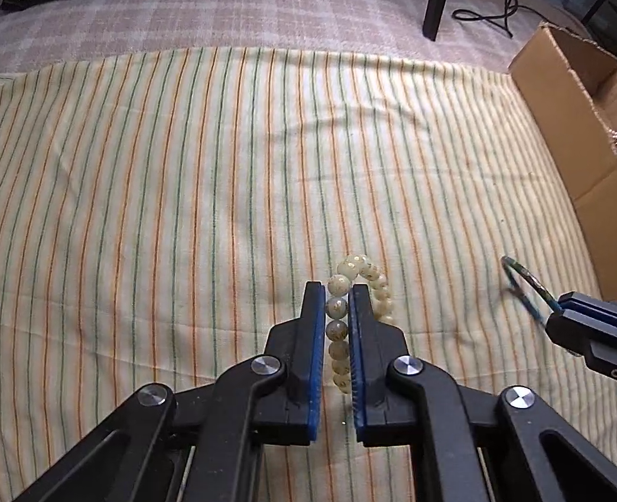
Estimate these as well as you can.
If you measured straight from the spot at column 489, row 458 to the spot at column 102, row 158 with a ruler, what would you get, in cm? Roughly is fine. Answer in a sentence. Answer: The distance of the spot at column 489, row 458 from the spot at column 102, row 158 is about 21 cm.
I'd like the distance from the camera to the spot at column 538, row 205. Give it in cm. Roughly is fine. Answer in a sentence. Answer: The spot at column 538, row 205 appears at a camera distance of 22 cm.
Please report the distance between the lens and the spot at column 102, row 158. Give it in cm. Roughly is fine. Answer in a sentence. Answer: Measured from the camera, the spot at column 102, row 158 is 17 cm away.
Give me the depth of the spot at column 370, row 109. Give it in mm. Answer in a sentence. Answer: The spot at column 370, row 109 has a depth from the camera of 214 mm.
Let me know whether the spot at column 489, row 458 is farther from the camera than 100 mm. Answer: nope
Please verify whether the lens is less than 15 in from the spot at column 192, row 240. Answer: yep
